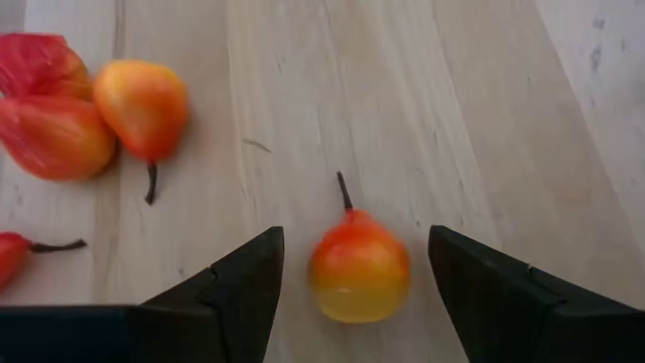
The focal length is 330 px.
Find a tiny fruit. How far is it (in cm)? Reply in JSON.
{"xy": [359, 270], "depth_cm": 9.2}
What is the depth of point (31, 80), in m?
0.116
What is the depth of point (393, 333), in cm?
11.0
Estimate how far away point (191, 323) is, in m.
0.049
